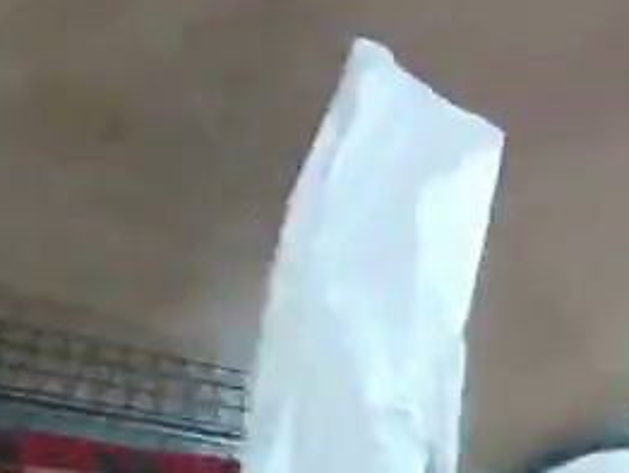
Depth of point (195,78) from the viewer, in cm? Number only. 37.4
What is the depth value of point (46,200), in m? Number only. 0.397
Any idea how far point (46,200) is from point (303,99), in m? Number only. 0.109
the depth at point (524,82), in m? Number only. 0.397
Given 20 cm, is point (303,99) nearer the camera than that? no
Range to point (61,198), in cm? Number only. 39.7
